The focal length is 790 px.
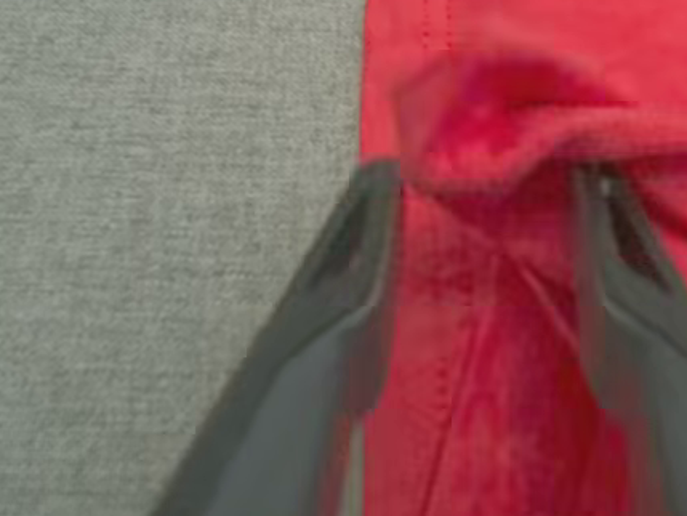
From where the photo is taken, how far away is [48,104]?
145 mm

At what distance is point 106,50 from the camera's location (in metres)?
0.15

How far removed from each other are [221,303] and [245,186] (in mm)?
22

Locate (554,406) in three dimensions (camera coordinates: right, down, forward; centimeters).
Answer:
(3.1, 2.2, 11.5)

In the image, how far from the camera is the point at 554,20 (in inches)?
5.75

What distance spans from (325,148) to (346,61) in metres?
0.02

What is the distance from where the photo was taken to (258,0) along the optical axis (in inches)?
6.18

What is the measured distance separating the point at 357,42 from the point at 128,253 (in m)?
0.06

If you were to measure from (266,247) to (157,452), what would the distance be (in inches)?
1.34

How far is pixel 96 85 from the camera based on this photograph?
5.78 inches

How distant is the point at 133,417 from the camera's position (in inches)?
4.68

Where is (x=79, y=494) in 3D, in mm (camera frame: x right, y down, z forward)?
(-35, 31, 115)

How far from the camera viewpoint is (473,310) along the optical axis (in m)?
0.12

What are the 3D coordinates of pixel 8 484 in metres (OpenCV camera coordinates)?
(-0.044, 0.030, 0.115)

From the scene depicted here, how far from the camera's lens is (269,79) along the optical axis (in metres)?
0.15

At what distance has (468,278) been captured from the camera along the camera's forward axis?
12.4cm
